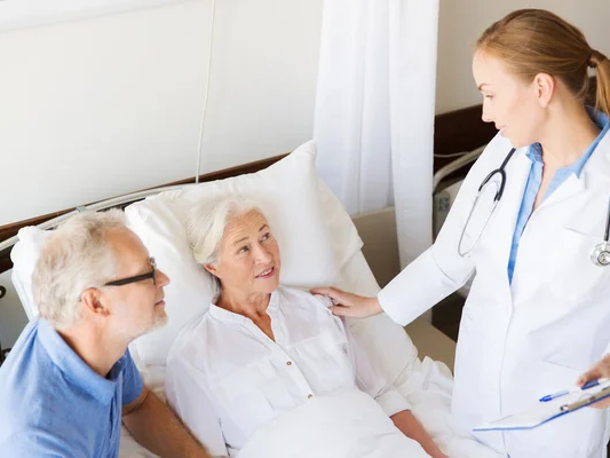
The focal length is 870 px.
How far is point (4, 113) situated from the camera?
227cm

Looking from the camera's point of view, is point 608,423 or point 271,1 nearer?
point 608,423

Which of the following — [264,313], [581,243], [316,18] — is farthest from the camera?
[316,18]

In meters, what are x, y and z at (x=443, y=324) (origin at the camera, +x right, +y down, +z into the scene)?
(0.52, 0.36, 3.27)

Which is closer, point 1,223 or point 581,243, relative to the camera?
point 581,243

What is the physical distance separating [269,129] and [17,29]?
84 cm

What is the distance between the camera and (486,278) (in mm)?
2059

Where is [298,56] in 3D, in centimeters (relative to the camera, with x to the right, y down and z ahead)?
(-2, -53, 270)

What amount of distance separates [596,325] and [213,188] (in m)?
1.03

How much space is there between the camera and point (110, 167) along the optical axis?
8.21ft

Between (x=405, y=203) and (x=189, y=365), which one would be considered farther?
(x=405, y=203)

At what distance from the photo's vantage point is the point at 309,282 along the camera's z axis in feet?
7.70

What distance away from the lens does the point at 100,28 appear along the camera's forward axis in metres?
2.32

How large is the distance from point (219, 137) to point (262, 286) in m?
0.68

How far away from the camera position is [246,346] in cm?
213

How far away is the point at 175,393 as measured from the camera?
6.75ft

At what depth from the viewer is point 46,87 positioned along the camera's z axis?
2308mm

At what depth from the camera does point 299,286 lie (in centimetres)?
235

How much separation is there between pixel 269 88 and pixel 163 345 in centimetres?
92

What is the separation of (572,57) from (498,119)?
198 mm

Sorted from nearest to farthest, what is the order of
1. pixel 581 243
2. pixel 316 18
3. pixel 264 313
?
pixel 581 243
pixel 264 313
pixel 316 18

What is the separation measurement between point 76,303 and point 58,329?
75 millimetres

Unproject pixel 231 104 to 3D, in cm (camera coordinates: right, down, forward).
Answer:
(-22, -37, 263)
